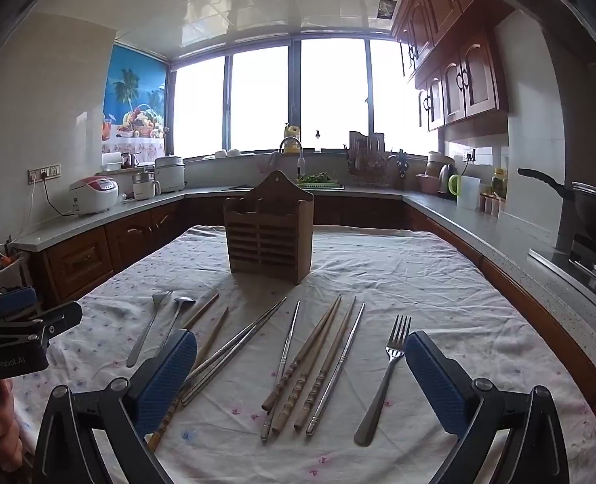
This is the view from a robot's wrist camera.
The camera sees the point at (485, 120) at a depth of 30 inches.
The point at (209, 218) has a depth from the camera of 63 inches.
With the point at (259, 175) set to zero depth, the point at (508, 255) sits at -64 inches.
